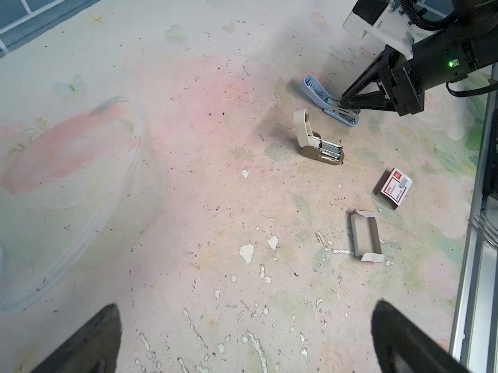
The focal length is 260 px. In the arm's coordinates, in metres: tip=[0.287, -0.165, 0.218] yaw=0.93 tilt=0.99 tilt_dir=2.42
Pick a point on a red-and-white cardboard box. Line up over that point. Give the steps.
Red-and-white cardboard box: at (397, 185)
Where the gripper would land: (218, 319)
Offset right in the picture ≈ 0.249 m
Offset up in the picture ≈ 0.152 m
Picture right, in the arm's axes = (cos(yaw), sin(yaw)) = (cos(0.93), sin(0.93)) = (0.598, 0.802)
Picture up, in the arm's axes = (-sin(yaw), cos(yaw)) = (-0.802, 0.598)
Move = offset right × picture right + offset up × picture up = 0.249 × (0.598, 0.802) + 0.152 × (-0.802, 0.598) = (0.027, 0.291) m
New position = tip + move = (0.287, -0.165) + (0.027, 0.291) = (0.314, 0.126) m
Length of the move = √(0.027² + 0.291²) = 0.292 m
Lined up to begin with (within 0.02 m)? 0.292 ≥ 0.02, so no
